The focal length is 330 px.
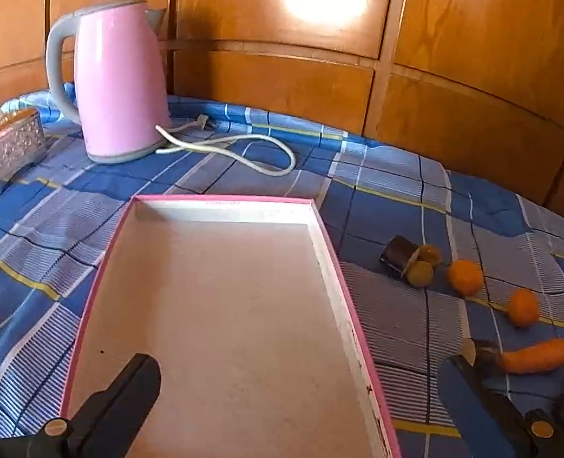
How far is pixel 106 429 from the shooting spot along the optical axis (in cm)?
6.5

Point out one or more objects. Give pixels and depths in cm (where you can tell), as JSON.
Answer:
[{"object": "pink kettle", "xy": [116, 81], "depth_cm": 38.8}, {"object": "white cord", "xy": [247, 163]}, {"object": "pink-rimmed white tray", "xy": [247, 368], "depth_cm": 21.0}]

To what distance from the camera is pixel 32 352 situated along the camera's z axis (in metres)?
0.188

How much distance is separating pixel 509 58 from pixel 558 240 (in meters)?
0.312

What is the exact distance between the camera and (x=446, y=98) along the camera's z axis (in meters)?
0.477

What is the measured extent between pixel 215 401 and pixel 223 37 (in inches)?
21.97

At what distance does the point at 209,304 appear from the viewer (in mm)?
252

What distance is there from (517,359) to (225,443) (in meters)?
0.236

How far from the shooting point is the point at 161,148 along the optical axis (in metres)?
0.485

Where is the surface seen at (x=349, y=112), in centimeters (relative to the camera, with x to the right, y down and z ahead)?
(11.4, -20.1, 54.0)

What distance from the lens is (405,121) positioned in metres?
0.521

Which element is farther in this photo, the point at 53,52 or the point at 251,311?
the point at 53,52

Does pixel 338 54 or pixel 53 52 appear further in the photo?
pixel 338 54

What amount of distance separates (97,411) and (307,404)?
0.510 feet

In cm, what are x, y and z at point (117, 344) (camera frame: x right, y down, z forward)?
(-12.0, 8.1, 20.9)

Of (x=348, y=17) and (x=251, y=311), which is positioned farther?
(x=348, y=17)

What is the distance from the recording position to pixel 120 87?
1.295 ft

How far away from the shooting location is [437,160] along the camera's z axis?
53.7cm
